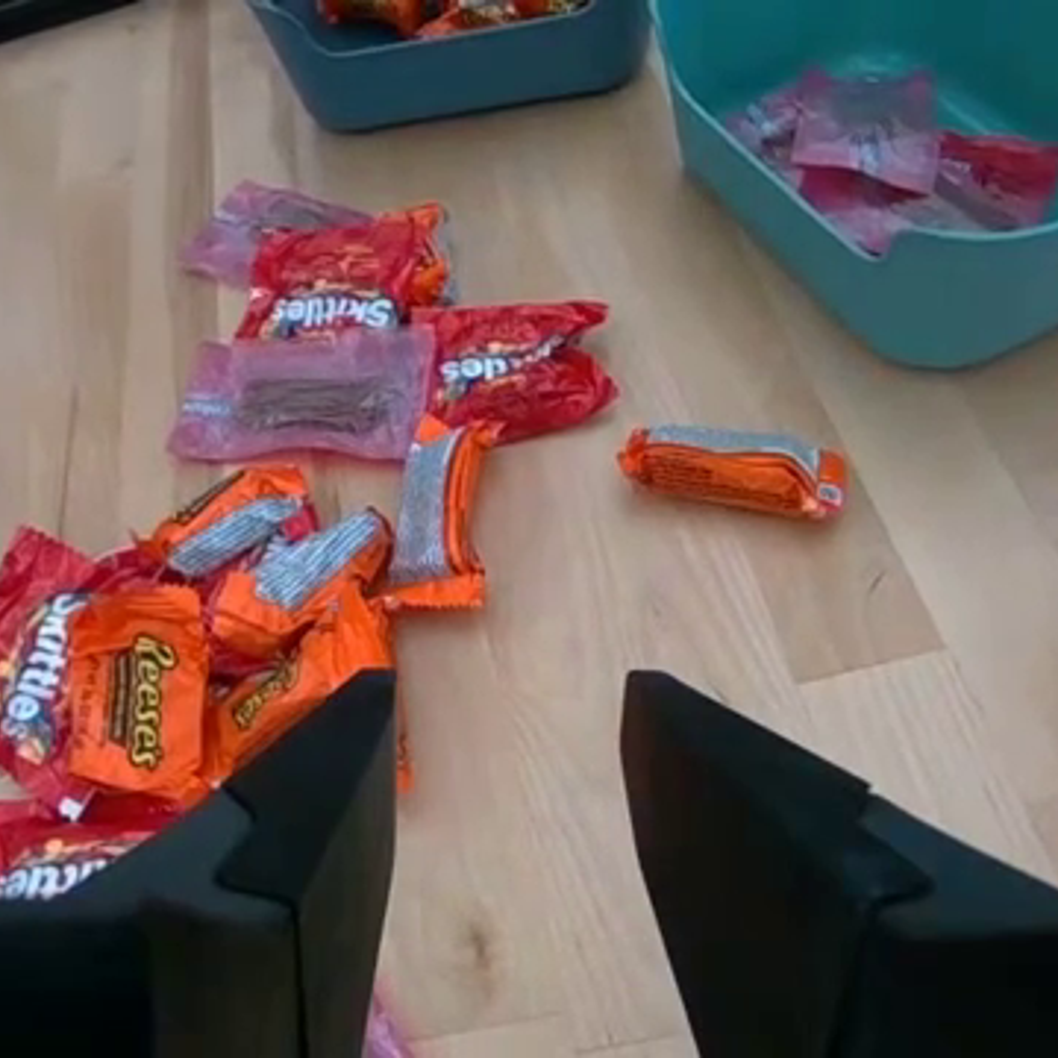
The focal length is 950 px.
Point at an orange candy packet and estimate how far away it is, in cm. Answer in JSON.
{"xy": [756, 471], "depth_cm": 32.1}
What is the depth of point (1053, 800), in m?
0.268
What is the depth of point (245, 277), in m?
0.452
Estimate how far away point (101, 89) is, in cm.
57.9
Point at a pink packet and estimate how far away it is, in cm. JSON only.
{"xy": [324, 395], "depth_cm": 39.8}
